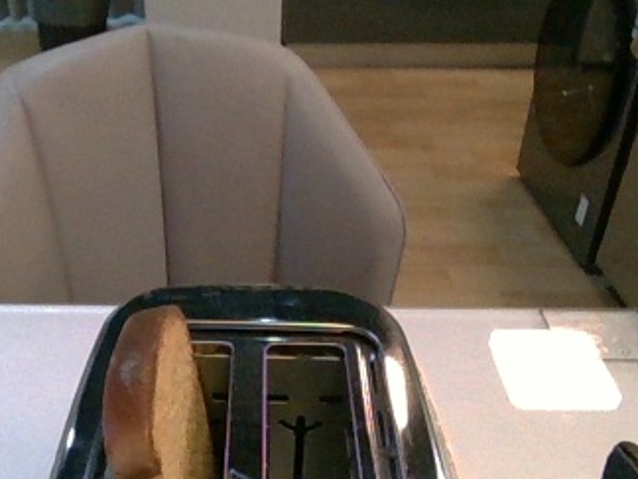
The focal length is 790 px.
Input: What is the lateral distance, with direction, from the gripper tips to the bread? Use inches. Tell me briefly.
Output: 1.1 inches left, more or less.
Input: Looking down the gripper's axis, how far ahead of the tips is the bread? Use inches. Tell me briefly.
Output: 5.5 inches or so.
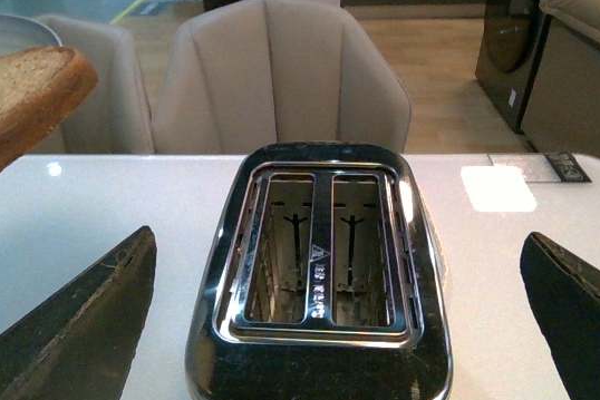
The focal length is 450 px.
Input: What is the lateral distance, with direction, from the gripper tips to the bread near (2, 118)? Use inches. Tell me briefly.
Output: 5.6 inches left, more or less.
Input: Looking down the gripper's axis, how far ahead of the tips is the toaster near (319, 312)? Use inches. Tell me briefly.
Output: 3.2 inches or so.
